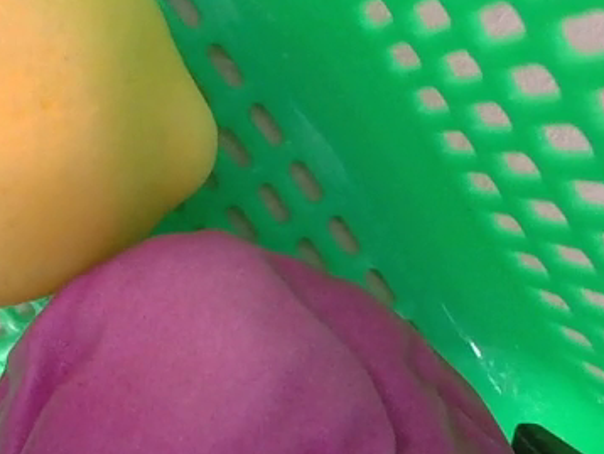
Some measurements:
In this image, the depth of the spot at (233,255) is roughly 79 mm.
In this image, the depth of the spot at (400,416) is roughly 73 mm.
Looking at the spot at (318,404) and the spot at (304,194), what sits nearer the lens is the spot at (318,404).
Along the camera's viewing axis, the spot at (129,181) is 79 mm out.
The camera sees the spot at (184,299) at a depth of 73 mm.
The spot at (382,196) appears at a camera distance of 116 mm.
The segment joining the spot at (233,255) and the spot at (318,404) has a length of 21 mm.
